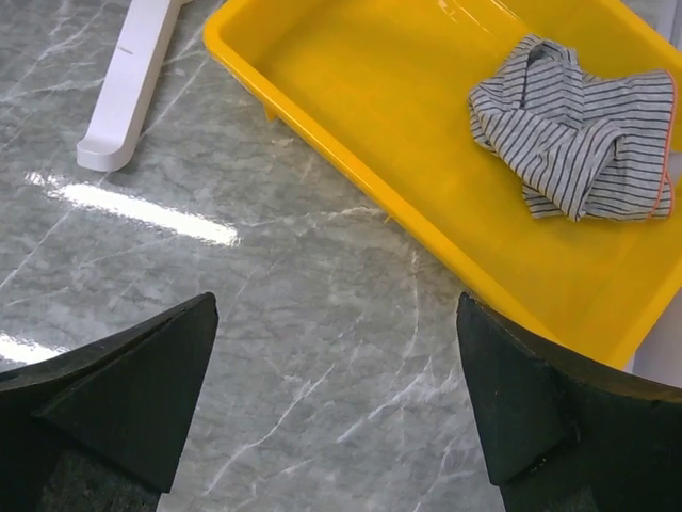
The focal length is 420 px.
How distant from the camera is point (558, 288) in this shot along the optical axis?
0.35 meters

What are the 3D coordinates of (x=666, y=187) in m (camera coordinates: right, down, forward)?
(0.255, -0.053, 0.332)

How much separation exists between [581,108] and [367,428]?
11.66 inches

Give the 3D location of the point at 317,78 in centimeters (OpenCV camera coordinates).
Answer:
(-2.7, -14.8, 35.4)

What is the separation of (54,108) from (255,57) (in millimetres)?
167

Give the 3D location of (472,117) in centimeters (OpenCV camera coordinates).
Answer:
(10.1, -11.1, 34.1)

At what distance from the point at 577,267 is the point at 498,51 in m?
0.20

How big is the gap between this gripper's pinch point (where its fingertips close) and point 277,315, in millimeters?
187

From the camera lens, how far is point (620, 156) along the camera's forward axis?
32.3 cm

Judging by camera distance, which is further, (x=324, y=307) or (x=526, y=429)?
(x=324, y=307)

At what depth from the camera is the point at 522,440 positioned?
0.302 ft

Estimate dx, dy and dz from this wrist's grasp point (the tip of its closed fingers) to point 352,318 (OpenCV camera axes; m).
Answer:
(0.008, 0.032, 0.182)

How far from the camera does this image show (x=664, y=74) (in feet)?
1.03

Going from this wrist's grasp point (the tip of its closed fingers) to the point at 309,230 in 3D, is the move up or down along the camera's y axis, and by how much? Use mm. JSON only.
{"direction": "up", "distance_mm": 37}

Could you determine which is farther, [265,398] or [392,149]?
[392,149]

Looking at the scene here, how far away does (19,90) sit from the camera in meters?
0.33

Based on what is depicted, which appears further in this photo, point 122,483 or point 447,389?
point 447,389

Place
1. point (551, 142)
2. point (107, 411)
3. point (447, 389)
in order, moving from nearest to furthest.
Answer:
point (107, 411) → point (551, 142) → point (447, 389)

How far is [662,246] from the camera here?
32.3 cm

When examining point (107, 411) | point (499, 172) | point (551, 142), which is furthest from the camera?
point (499, 172)

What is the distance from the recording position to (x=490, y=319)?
4.57 inches

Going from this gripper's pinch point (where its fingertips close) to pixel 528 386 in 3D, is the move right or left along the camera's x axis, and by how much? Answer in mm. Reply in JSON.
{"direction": "right", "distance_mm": 44}

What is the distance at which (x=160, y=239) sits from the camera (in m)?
0.33

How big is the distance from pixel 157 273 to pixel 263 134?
0.458ft

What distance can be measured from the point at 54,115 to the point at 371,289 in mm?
290

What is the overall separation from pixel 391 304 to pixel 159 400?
0.24 meters

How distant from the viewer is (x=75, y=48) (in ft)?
1.12
